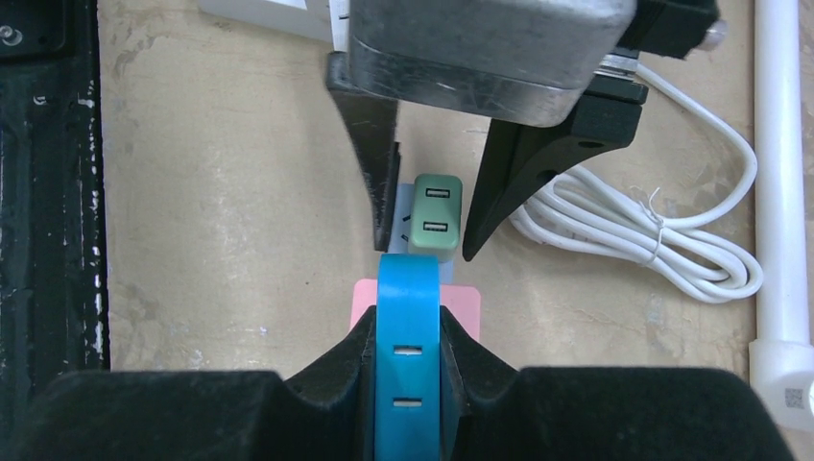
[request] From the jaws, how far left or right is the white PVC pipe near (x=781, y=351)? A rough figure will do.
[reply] 23 centimetres right
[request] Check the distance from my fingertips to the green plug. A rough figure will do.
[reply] 9 centimetres
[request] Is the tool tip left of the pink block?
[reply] Yes
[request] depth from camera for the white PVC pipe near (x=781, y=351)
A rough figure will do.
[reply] 25 centimetres
